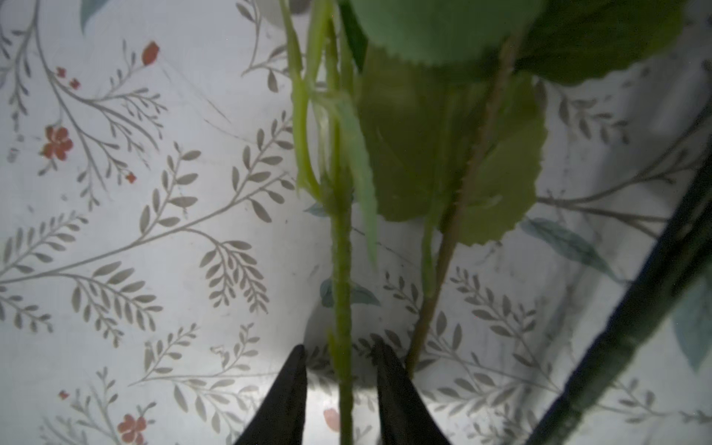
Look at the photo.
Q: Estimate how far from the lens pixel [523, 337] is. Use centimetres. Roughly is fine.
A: 9 centimetres
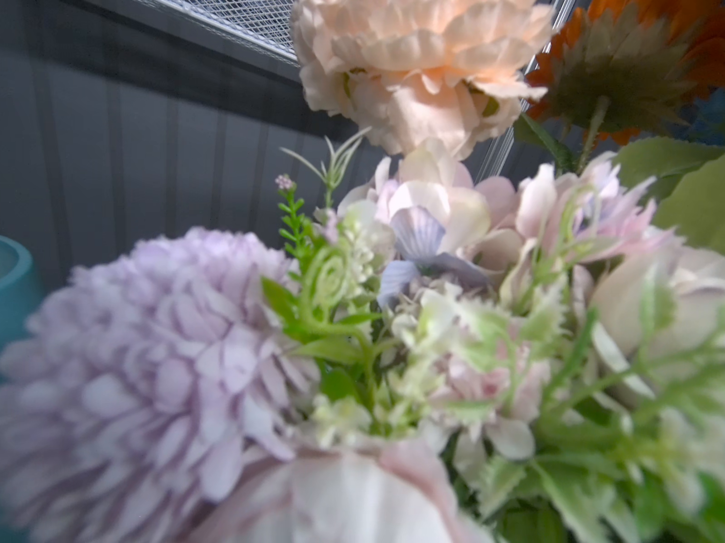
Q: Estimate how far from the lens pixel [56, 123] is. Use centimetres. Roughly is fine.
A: 35 centimetres
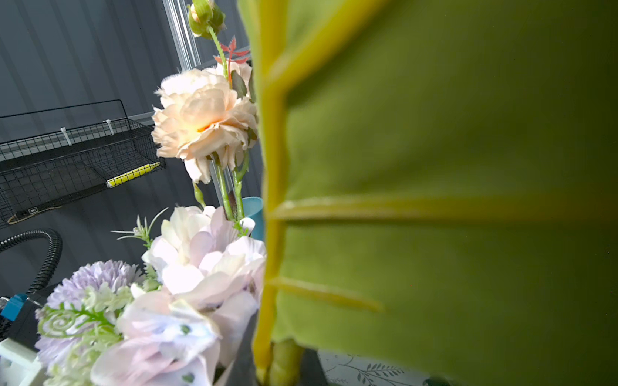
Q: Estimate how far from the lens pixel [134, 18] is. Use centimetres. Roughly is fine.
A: 58 centimetres
